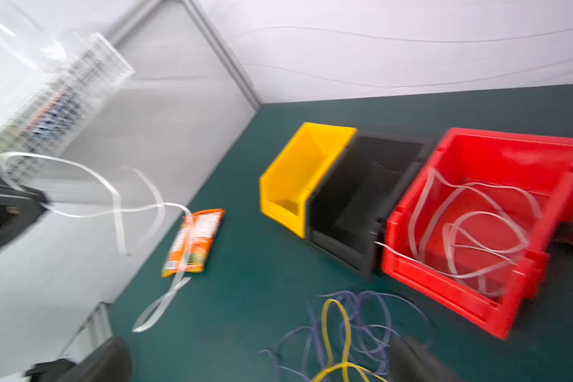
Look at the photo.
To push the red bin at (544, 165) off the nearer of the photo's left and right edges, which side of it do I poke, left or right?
Left.

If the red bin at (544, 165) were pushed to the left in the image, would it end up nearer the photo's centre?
Yes.

